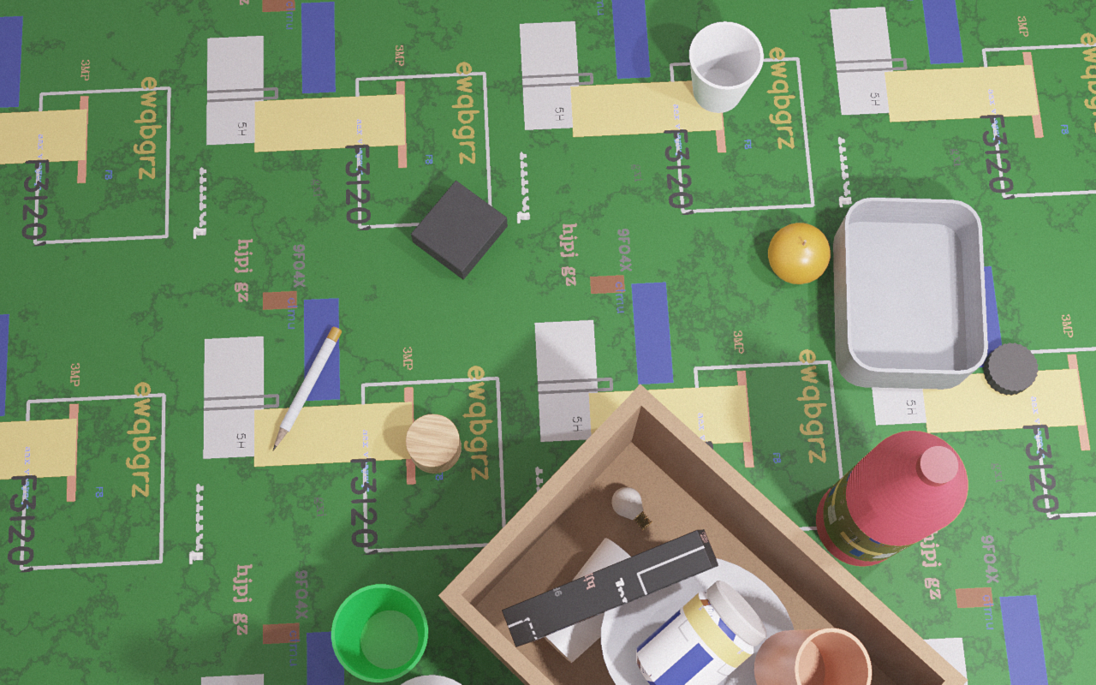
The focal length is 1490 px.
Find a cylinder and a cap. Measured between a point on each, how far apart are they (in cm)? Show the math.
Cylinder: at (433, 443), depth ≈ 146.4 cm
Cap: at (1010, 369), depth ≈ 150.4 cm
Difference across the image ≈ 58.4 cm
Depth difference = 150.4 − 146.4 = 4.0 cm
Straight-line distance = √(difference across the image² + depth difference²) = √(58.4² + 4.0²) = 58.5 cm
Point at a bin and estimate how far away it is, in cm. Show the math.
Location: (909, 294)
Opposite edges: (908, 199), (912, 388)
Size in pixels = √((912 − 908)² + (388 − 199)²) = 189 px
Real size ≈ 19.3 cm
Distance from the camera = focal length × real size / size in pixels = 1490 × 19.3 / 189 = 152.2 cm
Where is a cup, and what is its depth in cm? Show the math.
Location: (379, 633)
Opposite edges: (331, 633), (427, 633)
Size in pixels = 427 − 331 = 96 px
Real size ≈ 9.3 cm
Distance from the camera = focal length × real size / size in pixels = 1490 × 9.3 / 96 = 144.3 cm
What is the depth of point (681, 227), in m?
1.564
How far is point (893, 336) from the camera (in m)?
1.530
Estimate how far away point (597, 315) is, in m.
1.539
